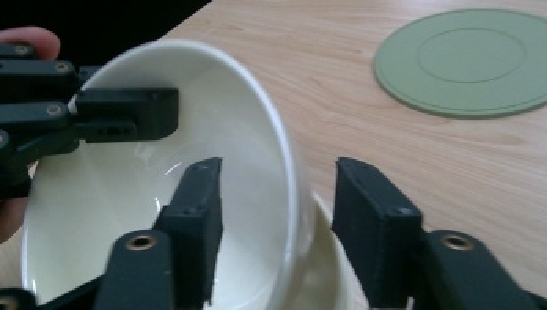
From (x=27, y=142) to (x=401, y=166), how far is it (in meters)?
0.238

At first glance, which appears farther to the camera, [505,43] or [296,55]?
[296,55]

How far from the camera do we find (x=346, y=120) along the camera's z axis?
1.019 feet

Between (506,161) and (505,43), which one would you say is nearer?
(506,161)

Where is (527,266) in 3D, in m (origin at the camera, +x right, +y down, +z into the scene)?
(0.144, 0.064, 0.201)

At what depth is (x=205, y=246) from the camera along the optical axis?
0.229 feet

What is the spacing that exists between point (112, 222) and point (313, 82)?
255mm

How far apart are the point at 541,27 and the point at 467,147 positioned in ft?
0.513

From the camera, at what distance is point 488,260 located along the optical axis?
2.60 inches

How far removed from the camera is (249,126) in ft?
0.464

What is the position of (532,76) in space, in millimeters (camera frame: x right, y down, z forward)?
(206, -63, 288)

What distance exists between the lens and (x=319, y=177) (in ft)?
0.904

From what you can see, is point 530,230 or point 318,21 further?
point 318,21

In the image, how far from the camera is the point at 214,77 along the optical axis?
0.409ft

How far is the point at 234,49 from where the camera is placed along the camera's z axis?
17.36 inches

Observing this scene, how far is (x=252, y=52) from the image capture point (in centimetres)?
42.4

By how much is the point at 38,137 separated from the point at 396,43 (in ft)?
1.106
